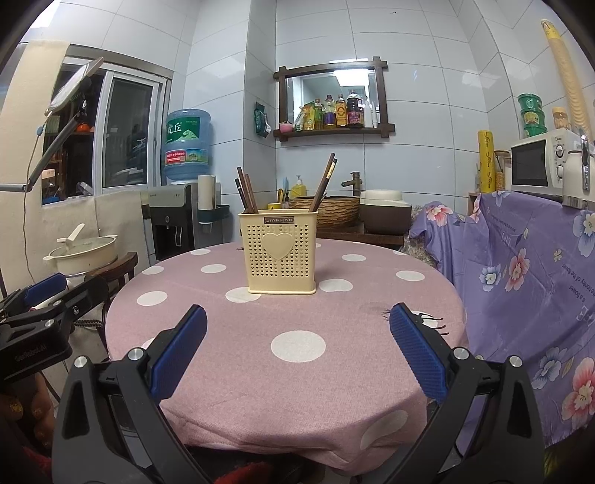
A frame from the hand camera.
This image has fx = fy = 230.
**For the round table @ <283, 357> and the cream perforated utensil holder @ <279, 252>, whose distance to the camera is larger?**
cream perforated utensil holder

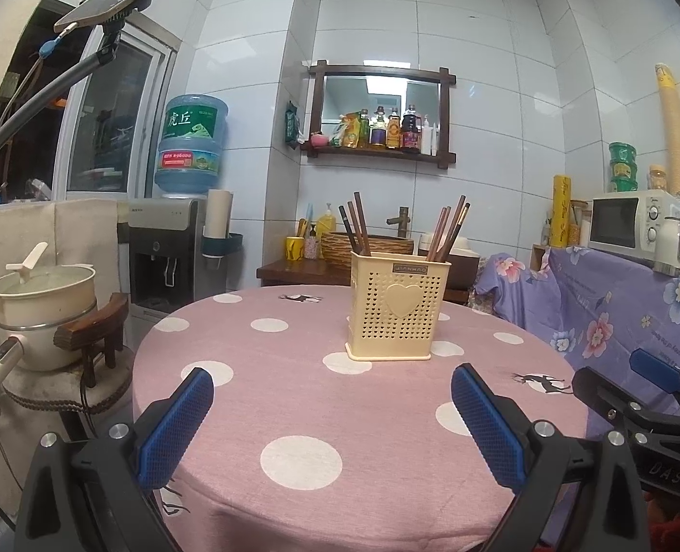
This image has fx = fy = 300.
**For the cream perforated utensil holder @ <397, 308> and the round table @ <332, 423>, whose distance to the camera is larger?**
cream perforated utensil holder

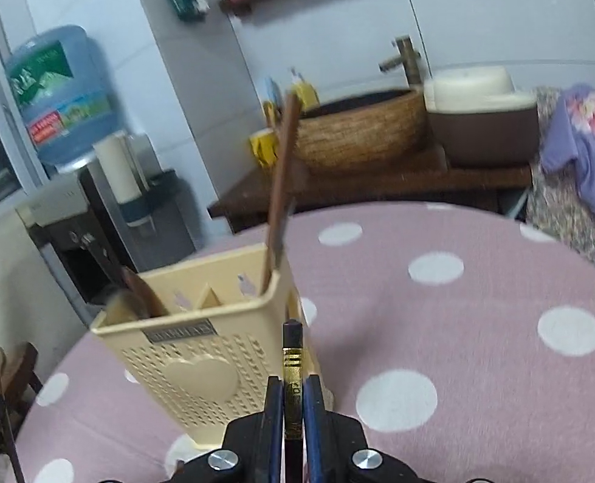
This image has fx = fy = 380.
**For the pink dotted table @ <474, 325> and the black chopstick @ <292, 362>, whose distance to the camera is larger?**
pink dotted table

